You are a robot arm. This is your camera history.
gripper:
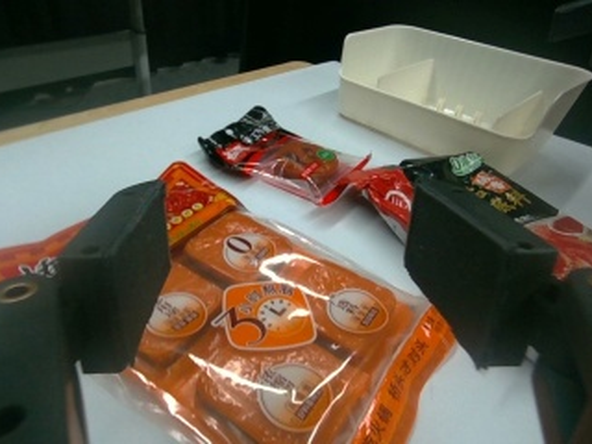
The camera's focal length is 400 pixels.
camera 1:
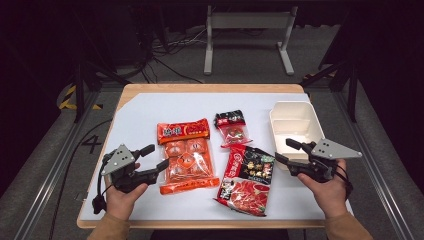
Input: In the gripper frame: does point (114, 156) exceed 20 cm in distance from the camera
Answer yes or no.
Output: yes
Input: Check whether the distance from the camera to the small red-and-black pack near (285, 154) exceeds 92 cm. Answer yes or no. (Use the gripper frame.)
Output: no
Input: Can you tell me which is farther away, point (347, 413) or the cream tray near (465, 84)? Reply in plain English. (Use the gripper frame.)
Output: The cream tray near (465, 84) is more distant.
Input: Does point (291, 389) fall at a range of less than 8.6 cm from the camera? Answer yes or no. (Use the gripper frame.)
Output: no
